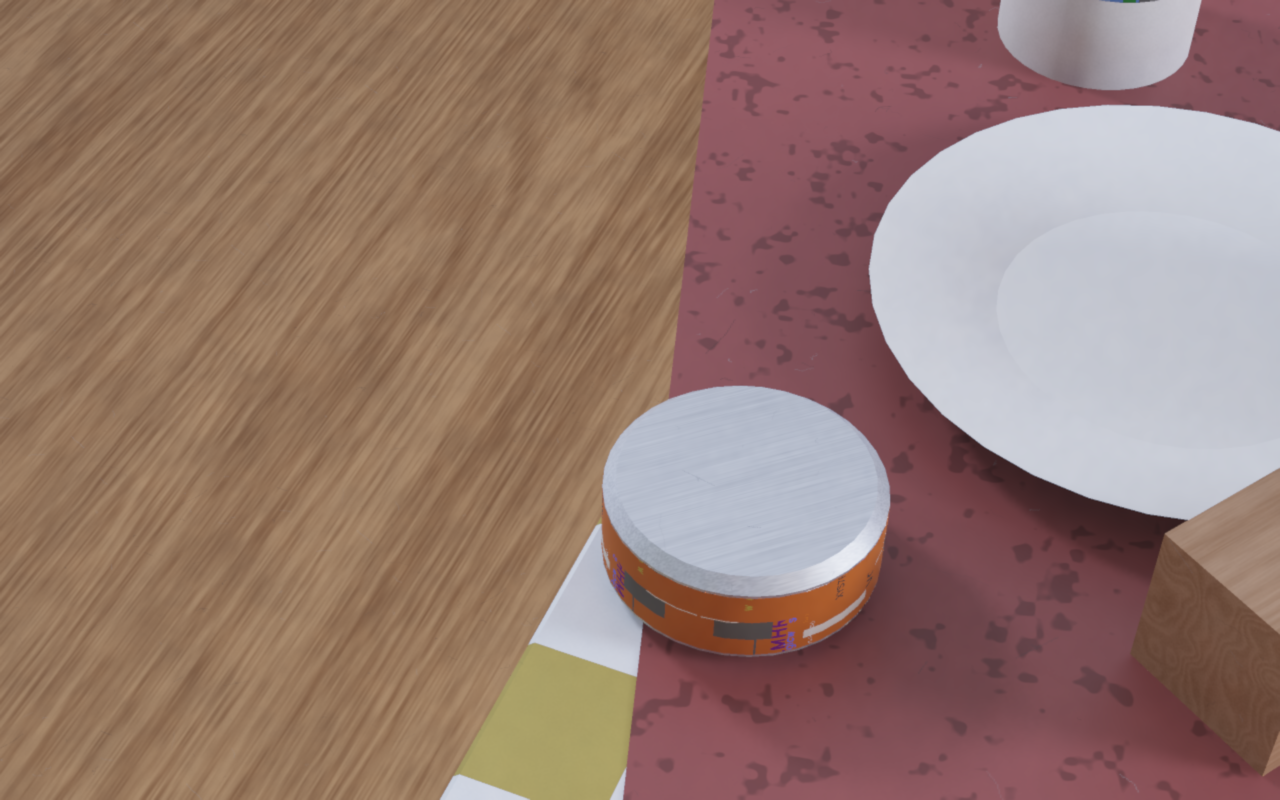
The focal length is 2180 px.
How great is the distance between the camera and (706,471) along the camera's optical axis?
642 mm

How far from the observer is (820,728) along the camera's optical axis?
620mm

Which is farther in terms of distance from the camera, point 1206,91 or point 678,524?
point 1206,91

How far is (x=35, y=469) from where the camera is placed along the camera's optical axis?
1.847m

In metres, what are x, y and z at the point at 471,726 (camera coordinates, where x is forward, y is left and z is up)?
(1.666, 0.129, -0.250)

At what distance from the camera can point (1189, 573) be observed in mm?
602

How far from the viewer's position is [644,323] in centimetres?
199.5

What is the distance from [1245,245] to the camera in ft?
2.524

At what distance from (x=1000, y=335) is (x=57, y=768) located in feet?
3.599

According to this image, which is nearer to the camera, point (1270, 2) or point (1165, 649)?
point (1165, 649)

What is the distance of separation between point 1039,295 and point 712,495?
17.4cm

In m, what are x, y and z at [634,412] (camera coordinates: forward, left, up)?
(1.912, 0.005, -0.011)

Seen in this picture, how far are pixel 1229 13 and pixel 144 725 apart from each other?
1073 mm

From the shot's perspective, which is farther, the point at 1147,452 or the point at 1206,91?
the point at 1206,91

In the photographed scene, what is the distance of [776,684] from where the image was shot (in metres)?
0.630

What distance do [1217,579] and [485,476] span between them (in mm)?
1293

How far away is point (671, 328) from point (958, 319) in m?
1.264

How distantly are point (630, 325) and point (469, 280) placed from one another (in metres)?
0.161

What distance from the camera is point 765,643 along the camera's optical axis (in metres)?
0.628

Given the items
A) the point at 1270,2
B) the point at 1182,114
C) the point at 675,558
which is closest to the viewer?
the point at 675,558

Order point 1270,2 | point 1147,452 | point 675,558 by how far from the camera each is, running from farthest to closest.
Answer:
point 1270,2 > point 1147,452 > point 675,558

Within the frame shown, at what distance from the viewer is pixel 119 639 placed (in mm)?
1718

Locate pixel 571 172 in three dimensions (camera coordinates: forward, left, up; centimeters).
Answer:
(214.9, 6.8, 22.4)
